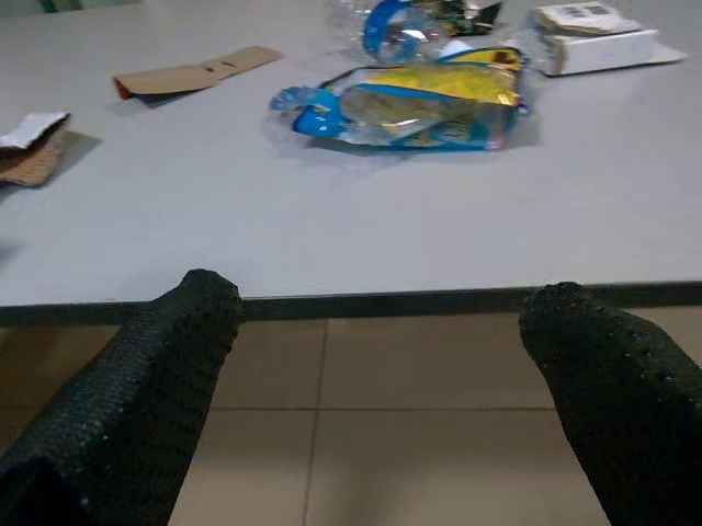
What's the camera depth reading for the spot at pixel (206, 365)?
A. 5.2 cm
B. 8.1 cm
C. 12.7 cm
B
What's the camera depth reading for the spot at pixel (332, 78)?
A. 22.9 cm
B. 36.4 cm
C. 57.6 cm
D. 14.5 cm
B
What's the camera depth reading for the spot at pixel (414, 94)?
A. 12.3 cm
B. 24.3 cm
B
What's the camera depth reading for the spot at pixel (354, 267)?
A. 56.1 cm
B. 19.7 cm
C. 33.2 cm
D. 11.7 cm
B
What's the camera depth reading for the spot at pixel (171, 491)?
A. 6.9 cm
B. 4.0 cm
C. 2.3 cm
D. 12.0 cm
A
